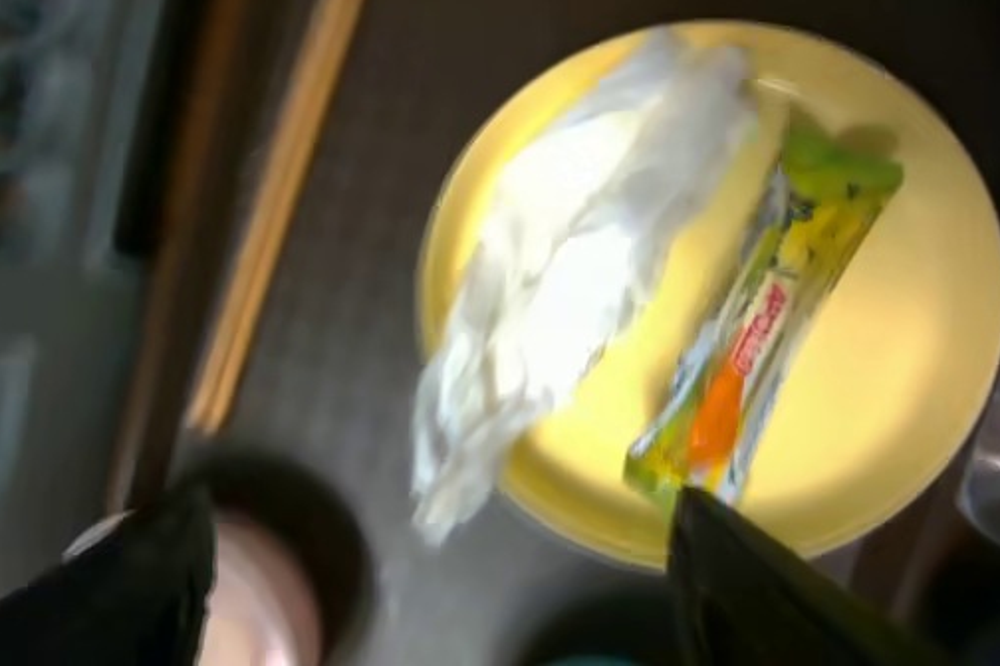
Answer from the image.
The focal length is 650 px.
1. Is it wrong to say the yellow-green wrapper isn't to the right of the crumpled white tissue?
Yes.
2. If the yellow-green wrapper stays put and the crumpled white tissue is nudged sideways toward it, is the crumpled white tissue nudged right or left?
Right.
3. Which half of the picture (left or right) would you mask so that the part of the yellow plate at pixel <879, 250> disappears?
Right.
